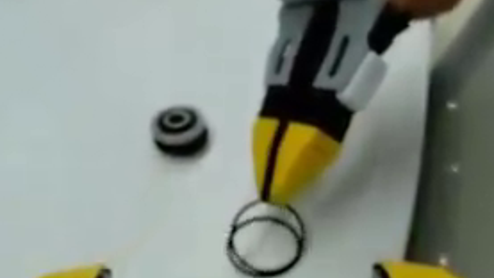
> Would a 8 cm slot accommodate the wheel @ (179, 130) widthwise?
yes
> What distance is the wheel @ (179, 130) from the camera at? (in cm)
The wheel @ (179, 130) has a depth from the camera of 27.2 cm.
